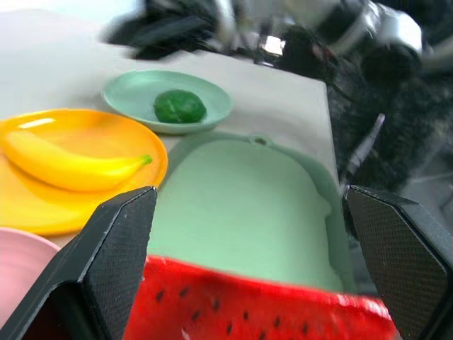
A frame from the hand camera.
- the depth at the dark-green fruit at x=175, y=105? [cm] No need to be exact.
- 39 centimeters.
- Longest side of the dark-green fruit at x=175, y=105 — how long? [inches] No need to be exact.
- 3 inches.
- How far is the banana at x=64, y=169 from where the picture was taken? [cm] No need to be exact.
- 27 centimeters.
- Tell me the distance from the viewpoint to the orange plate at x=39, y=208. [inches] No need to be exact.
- 10 inches.
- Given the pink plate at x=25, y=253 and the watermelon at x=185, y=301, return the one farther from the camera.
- The pink plate.
